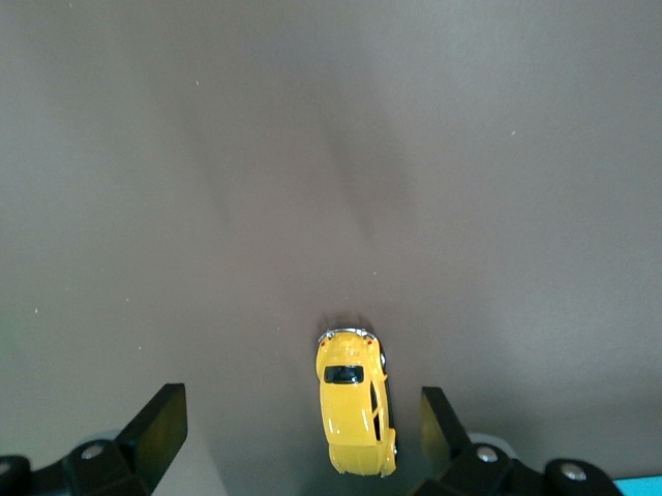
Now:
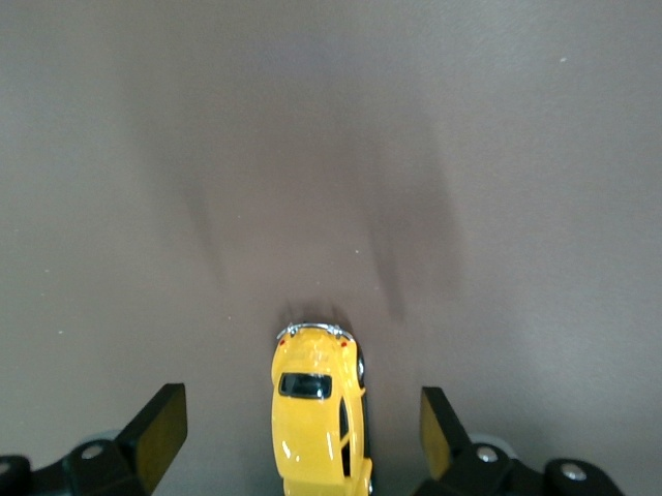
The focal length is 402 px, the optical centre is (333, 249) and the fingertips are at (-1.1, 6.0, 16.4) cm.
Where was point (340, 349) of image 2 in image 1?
[367, 346]
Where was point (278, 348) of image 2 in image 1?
[320, 349]
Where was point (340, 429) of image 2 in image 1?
[371, 406]
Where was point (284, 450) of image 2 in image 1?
[330, 425]
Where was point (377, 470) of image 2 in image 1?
[399, 438]
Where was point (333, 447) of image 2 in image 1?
[367, 420]
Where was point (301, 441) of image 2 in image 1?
[342, 417]
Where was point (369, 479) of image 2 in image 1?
[394, 444]
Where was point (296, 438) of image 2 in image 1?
[338, 415]
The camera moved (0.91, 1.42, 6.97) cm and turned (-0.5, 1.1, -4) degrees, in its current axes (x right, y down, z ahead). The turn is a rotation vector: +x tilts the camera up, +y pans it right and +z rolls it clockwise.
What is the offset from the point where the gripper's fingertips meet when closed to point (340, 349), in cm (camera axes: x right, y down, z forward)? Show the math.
In image 1: (367, 346)
Lens distortion: small
Corrected for the turn = (367, 346) rotated by (0.5, -1.1, 4) degrees = (352, 344)
Shift in x = 352 − 340 = 12 px
Pixels from centre = 352 − 333 = 19 px
Depth = (focal length × move right − pixels from centre × move ahead) ÷ shift = (402 × 0.91 − 19 × 6.97) ÷ 12 = (365.82 − 132.43) ÷ 12 = 233.39 ÷ 12 = 19.4 cm
Right of the camera = (x − centre x) × depth ÷ focal length = (340 − 333) × 19.4 ÷ 402 = 0.3 cm
Down from the camera = (y − centre y) × depth ÷ focal length = (349 − 249) × 19.4 ÷ 402 = 4.8 cm
Offset = (right, down, depth) − fingertips = (0.3, 4.8, 19.4) − (-1.1, 6.0, 16.4) = (1.4, -1.2, 3.0) cm
Between the fingers? no
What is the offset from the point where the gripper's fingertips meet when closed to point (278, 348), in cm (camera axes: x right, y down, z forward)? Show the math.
In image 1: (320, 349)
Lens distortion: small
Corrected for the turn = (320, 349) rotated by (0.5, -1.1, 4) degrees = (305, 344)
Shift in x = 305 − 278 = 27 px
Pixels from centre = 305 − 333 = -28 px
Depth = (focal length × move right − pixels from centre × move ahead) ÷ shift = (402 × 0.91 − (-28) × 6.97) ÷ 27 = (365.82 − (-195.16)) ÷ 27 = 560.98 ÷ 27 = 20.8 cm
Right of the camera = (x − centre x) × depth ÷ focal length = (278 − 333) × 20.8 ÷ 402 = -2.8 cm
Down from the camera = (y − centre y) × depth ÷ focal length = (348 − 249) × 20.8 ÷ 402 = 5.1 cm
Offset = (right, down, depth) − fingertips = (-2.8, 5.1, 20.8) − (-1.1, 6.0, 16.4) = (-1.7, -0.9, 4.4) cm
Between the fingers? no
